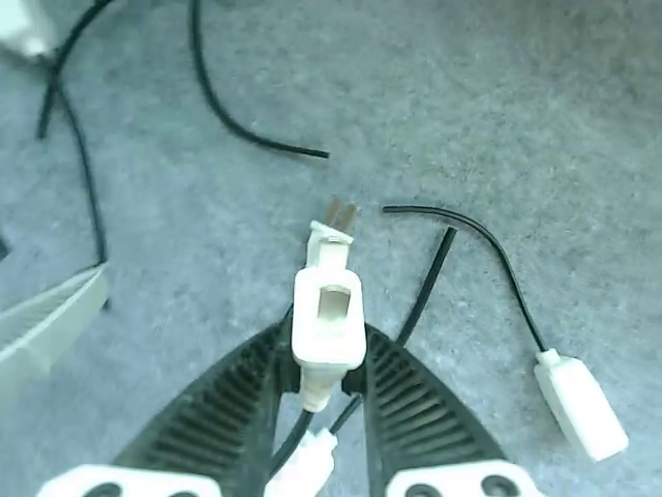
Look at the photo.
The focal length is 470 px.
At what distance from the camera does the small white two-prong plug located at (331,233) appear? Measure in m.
around 0.238 m

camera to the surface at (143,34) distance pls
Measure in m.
around 0.245 m

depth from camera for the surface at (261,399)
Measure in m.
around 0.096 m

